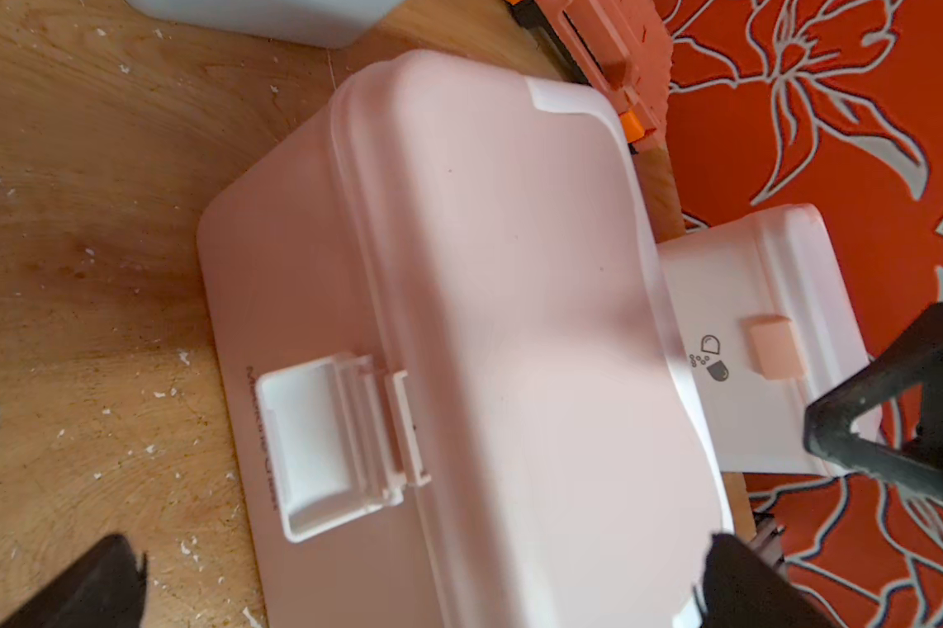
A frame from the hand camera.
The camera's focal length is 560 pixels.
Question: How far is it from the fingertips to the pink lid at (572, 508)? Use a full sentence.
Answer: The distance from the fingertips to the pink lid at (572, 508) is 9cm.

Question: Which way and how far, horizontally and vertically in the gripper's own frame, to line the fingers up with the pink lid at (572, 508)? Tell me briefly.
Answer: Shift 4cm right and 5cm down.

